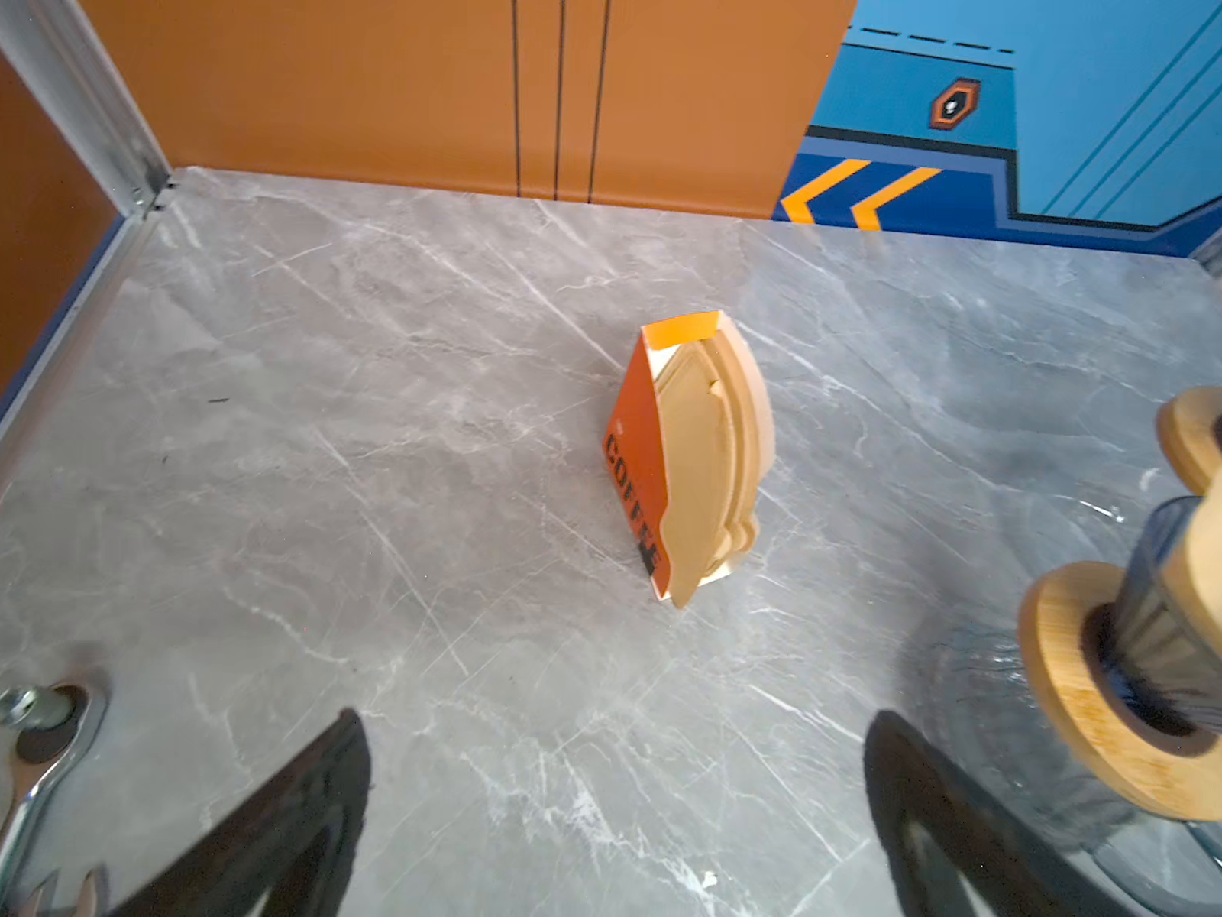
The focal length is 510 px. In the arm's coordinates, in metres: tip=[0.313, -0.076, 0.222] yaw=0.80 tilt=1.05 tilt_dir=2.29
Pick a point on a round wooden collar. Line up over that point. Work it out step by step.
Round wooden collar: at (1200, 775)
Spot straight below the gripper: (554, 789)
Error right in the image ≈ 0.255 m
Error up in the image ≈ 0.001 m
Image right, in the arm's axes = (cos(yaw), sin(yaw)) = (cos(0.80), sin(0.80)) = (0.697, 0.717)
Image up, in the arm's axes = (-sin(yaw), cos(yaw)) = (-0.717, 0.697)
Move = error right × image right + error up × image up = 0.255 × (0.697, 0.717) + 0.001 × (-0.717, 0.697) = (0.177, 0.184) m
New position = tip + move = (0.313, -0.076) + (0.177, 0.184) = (0.490, 0.108) m
Length of the move = √(0.177² + 0.184²) = 0.255 m
Already lined up (within 0.02 m)? 0.255 ≥ 0.02, so no
